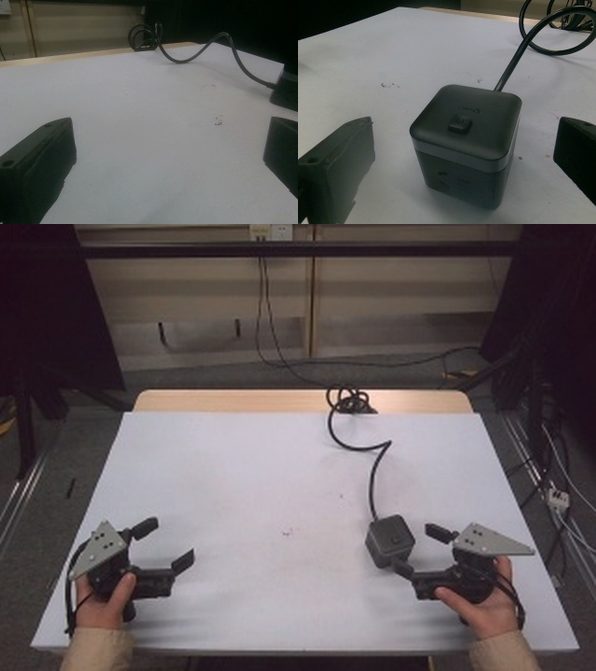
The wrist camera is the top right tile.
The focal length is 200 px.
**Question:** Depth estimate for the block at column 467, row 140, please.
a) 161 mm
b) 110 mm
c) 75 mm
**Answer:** b

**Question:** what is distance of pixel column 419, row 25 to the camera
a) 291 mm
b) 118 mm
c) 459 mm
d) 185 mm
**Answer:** c

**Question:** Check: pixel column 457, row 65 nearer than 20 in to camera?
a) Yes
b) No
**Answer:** a

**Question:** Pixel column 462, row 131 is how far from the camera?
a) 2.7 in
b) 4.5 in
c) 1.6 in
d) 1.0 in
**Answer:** b

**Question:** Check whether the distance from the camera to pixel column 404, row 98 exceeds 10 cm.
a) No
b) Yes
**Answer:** b

